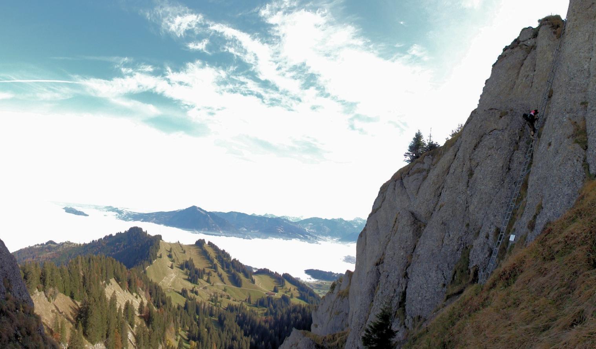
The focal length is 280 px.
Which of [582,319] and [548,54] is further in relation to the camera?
[548,54]

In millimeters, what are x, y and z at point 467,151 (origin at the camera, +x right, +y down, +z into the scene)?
(23717, -3160, 38656)

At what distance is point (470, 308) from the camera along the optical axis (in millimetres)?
22000

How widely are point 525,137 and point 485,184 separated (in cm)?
691

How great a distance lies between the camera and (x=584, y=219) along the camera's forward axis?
1711 centimetres

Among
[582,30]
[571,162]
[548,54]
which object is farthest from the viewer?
[548,54]

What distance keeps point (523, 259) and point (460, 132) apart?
3016cm

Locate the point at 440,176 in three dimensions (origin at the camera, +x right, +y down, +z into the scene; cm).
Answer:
(2215, 34, 4297)

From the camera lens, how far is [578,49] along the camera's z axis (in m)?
26.8

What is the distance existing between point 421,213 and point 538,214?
20015mm

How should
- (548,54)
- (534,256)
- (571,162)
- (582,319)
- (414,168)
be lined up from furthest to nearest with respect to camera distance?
1. (414,168)
2. (548,54)
3. (571,162)
4. (534,256)
5. (582,319)

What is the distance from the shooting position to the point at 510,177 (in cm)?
3200

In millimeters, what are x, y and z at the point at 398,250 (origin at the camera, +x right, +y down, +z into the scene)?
(15996, 12052, 44031)

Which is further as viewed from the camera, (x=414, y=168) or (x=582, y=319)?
(x=414, y=168)

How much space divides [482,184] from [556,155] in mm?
10594

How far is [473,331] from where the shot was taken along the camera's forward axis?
1852 centimetres

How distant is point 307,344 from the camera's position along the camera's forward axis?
61281mm

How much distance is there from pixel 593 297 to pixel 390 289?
32.6m

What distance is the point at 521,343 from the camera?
12984 millimetres

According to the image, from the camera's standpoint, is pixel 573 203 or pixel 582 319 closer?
pixel 582 319

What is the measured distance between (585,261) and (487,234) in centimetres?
1826

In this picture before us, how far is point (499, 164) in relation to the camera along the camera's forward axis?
3356 centimetres

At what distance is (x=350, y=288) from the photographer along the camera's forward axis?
71250 millimetres
